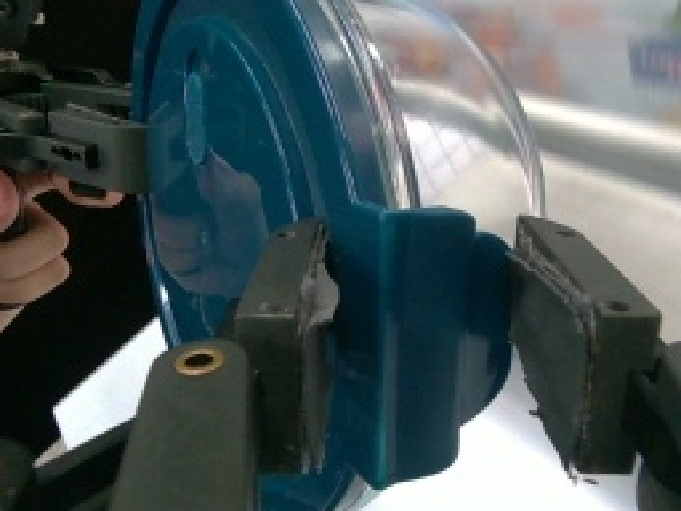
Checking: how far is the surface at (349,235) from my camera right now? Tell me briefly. The depth is 9.4 cm.
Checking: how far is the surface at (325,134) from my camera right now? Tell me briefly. The depth is 9.5 cm.
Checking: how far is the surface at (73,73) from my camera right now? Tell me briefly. The depth is 26.6 cm.
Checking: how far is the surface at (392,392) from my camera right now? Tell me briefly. The depth is 9.4 cm.
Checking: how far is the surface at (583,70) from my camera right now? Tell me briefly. The depth is 17.4 cm.
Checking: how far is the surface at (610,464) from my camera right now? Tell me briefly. The depth is 7.5 cm.
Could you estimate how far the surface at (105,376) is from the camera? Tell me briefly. Its depth is about 56.3 cm.
